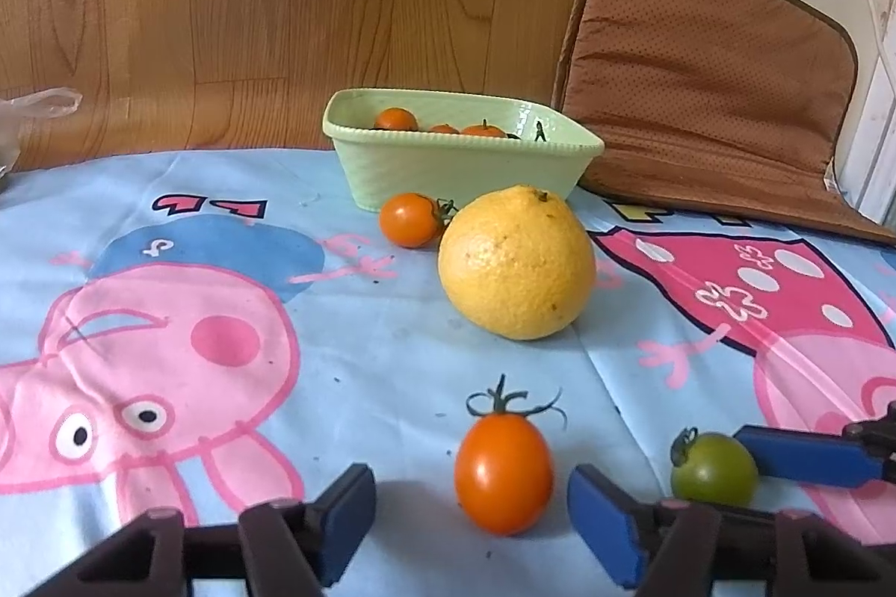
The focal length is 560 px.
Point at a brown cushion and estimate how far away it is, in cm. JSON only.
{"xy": [712, 85], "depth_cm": 47.7}
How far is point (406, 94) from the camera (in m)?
0.41
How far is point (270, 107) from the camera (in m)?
0.43
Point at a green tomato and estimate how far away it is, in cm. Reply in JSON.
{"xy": [712, 466], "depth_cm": 15.7}
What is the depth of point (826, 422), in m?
0.21
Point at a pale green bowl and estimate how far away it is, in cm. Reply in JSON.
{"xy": [455, 169], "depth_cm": 29.9}
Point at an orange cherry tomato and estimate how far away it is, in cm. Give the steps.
Location: (504, 459)
Opposite edges: (457, 453), (551, 461)
Size in pixels = sqrt((551 - 457)^2 + (461 - 453)^2) = 94 px
Actual size ≈ 2.6 cm
Distance = focal length * actual size / size in pixels = 560 * 2.6 / 94 = 15.5 cm
